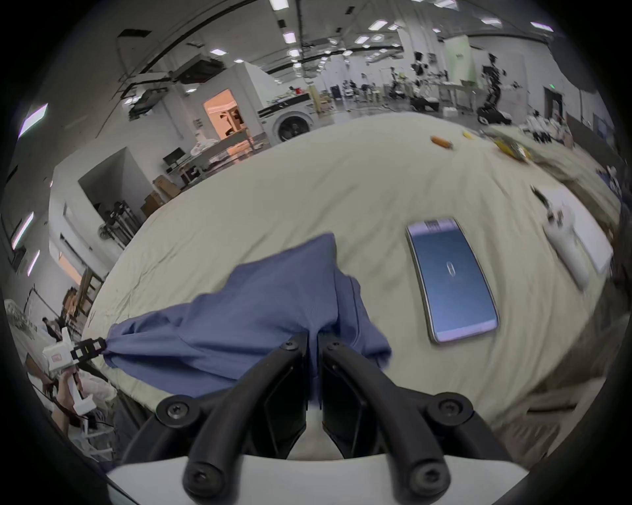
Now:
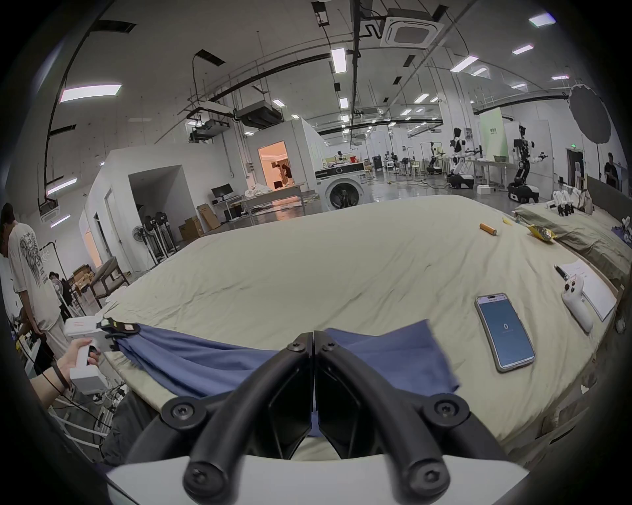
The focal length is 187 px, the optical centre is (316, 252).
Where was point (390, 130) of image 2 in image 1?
[346, 59]
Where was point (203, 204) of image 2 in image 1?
[158, 177]
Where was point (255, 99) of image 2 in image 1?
[190, 55]
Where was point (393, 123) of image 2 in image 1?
[349, 52]
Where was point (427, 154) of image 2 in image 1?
[387, 80]
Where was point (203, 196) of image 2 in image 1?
[156, 168]
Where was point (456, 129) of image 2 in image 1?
[417, 53]
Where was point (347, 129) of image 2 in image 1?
[298, 64]
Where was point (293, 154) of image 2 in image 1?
[241, 100]
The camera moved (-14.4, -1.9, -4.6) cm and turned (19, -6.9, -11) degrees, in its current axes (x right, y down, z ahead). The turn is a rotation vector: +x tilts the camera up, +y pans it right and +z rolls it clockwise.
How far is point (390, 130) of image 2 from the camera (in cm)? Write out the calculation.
Match in image 1: (346, 59)
Lens distortion: too large to triangulate
Depth by eye ≈ 664.0 cm
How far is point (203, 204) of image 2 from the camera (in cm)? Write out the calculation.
Match in image 1: (158, 177)
Lens distortion: too large to triangulate
Depth by eye ≈ 517.0 cm
